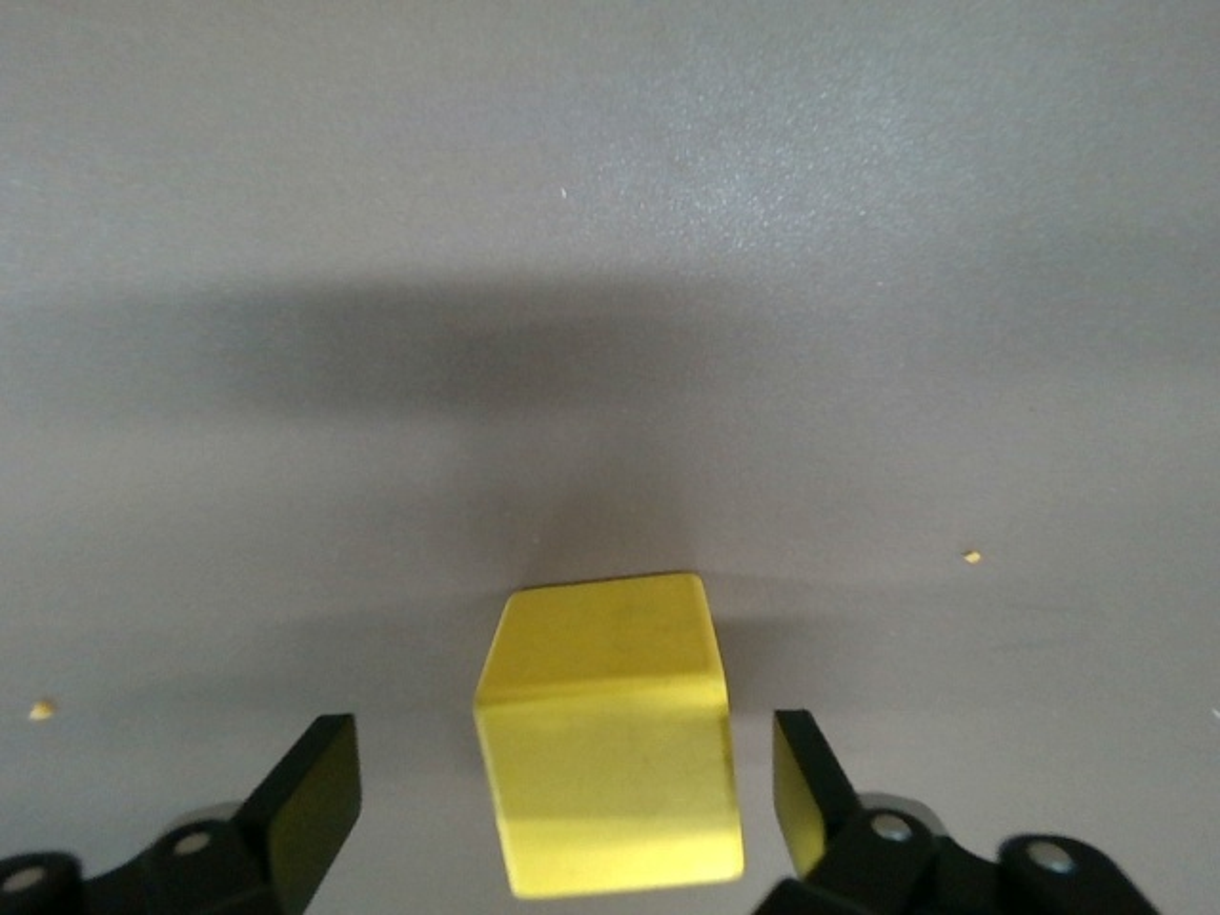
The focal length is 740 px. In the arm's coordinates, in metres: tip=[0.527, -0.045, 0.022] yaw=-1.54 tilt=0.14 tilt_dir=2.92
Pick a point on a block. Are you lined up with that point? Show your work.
Block: pixel (610, 753)
Spot straight below the gripper: (566, 729)
Error right in the picture ≈ 0.010 m
Error up in the picture ≈ 0.008 m (measured in the arm's xy plane; from this camera angle, the point appears below the landing spot)
Picture right, in the arm's axes = (cos(yaw), sin(yaw)) = (cos(-1.54), sin(-1.54)) = (0.031, -1.000)
Picture up, in the arm's axes = (-sin(yaw), cos(yaw)) = (1.000, 0.031)
Move = error right × picture right + error up × picture up = 0.010 × (0.031, -1.000) + 0.008 × (1.000, 0.031) = (0.008, -0.010) m
Goal = tip + move = (0.527, -0.045) + (0.008, -0.010) = (0.535, -0.055) m
Length of the move = √(0.008² + (-0.010)²) = 0.013 m
Lined up (within 0.02 m)? 0.013 < 0.02, so yes
